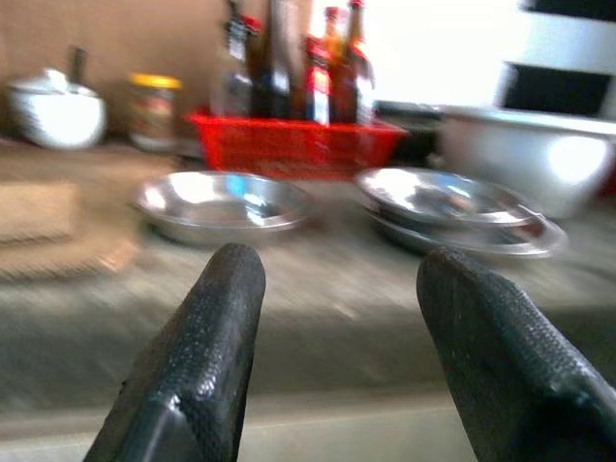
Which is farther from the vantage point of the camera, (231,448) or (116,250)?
(116,250)

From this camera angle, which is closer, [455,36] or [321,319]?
[321,319]

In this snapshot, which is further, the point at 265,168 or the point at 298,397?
the point at 265,168

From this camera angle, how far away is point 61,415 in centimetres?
25.9

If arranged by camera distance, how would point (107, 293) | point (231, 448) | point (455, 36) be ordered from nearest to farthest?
point (231, 448), point (107, 293), point (455, 36)

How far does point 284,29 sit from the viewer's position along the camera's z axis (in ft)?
1.885

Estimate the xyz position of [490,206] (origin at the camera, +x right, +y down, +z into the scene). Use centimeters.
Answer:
(18.9, -2.5, 40.5)

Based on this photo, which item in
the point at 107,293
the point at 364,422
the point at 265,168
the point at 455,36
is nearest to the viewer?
the point at 107,293

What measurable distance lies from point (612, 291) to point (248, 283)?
339 millimetres

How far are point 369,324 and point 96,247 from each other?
213 millimetres

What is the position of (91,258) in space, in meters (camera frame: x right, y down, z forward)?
(-0.155, 0.019, 0.279)

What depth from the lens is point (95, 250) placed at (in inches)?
11.53

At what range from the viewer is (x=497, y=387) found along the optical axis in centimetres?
6.5

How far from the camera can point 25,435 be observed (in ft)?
0.854

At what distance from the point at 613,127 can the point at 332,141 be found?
0.339m

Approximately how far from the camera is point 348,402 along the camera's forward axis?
0.990 feet

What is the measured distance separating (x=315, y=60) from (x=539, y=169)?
336 mm

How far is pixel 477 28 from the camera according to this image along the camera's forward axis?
2.624 feet

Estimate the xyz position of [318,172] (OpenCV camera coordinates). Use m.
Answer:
(0.015, -0.089, 0.598)

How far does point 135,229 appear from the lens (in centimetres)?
33.6

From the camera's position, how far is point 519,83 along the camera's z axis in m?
0.856

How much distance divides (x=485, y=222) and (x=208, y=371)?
0.318 metres

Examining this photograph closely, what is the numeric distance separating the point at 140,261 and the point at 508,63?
867 mm
